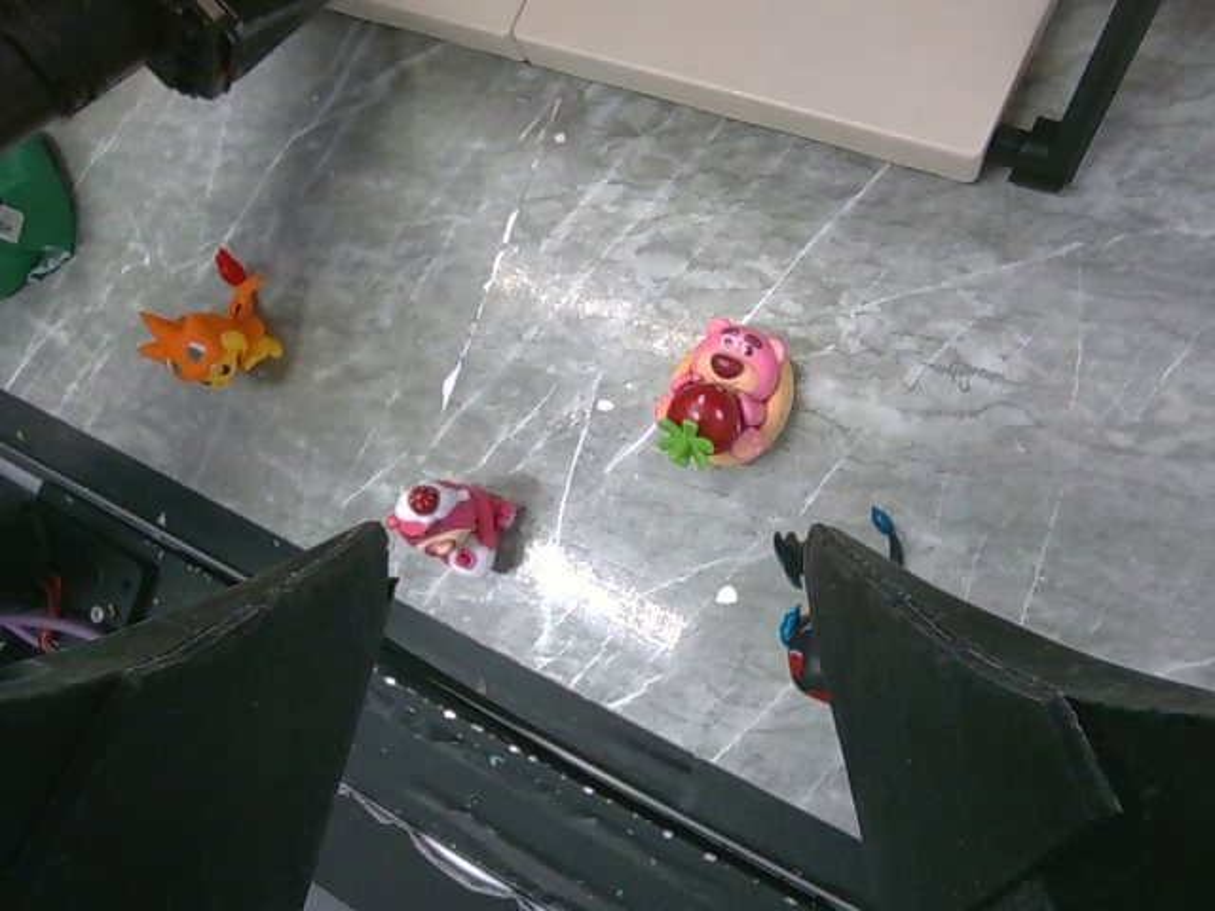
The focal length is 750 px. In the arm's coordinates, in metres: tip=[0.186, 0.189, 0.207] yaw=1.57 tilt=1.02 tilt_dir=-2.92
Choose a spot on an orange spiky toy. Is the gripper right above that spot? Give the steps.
Orange spiky toy: at (204, 350)
Going straight down, the gripper lands at: (764, 536)
Error right in the image: about -0.273 m
Error up in the image: about 0.093 m
Image right, in the arm's axes = (cos(yaw), sin(yaw)) = (cos(1.57), sin(1.57)) = (0.001, 1.000)
Image up, in the arm's axes = (-sin(yaw), cos(yaw)) = (-1.000, 0.001)
Move = error right * image right + error up * image up = -0.273 * (0.001, 1.000) + 0.093 * (-1.000, 0.001) = (-0.093, -0.273) m
New position = tip + move = (0.186, 0.189) + (-0.093, -0.273) = (0.093, -0.084) m
Length of the move = sqrt((-0.093)^2 + (-0.273)^2) = 0.288 m
Lined up (within 0.02 m)? 0.288 >= 0.02, so no
